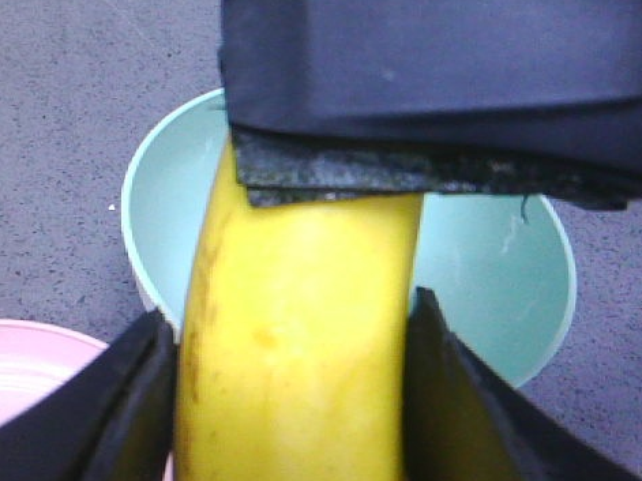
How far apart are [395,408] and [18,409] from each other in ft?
0.776

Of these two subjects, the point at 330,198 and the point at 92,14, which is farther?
the point at 92,14

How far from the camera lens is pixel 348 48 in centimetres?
8.8

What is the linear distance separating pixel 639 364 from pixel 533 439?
0.355m

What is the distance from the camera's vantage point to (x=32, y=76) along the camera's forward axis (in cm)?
46.2

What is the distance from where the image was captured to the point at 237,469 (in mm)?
100

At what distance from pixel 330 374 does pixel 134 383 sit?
0.093ft

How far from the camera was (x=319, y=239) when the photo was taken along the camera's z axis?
0.330 ft

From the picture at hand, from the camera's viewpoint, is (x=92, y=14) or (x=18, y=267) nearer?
(x=18, y=267)

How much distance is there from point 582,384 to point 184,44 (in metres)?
0.379

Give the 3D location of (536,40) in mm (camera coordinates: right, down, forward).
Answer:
(27, -25, 84)

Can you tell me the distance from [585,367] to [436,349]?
31.2cm

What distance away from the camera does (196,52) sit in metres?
0.524

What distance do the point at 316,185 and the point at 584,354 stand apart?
340 millimetres

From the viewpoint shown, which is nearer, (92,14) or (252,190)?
(252,190)

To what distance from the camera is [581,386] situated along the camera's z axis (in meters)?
0.377

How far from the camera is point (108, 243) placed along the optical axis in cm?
37.5

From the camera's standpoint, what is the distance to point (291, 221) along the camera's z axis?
0.330 ft

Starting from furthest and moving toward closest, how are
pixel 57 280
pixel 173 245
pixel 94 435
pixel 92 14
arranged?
1. pixel 92 14
2. pixel 57 280
3. pixel 173 245
4. pixel 94 435

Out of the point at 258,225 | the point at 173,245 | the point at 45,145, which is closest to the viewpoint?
the point at 258,225

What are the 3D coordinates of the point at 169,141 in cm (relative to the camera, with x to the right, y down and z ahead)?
(-7.0, -4.6, 30.4)

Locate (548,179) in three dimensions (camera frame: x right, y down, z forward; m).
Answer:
(0.031, -0.008, 0.091)

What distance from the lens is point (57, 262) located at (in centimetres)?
35.9
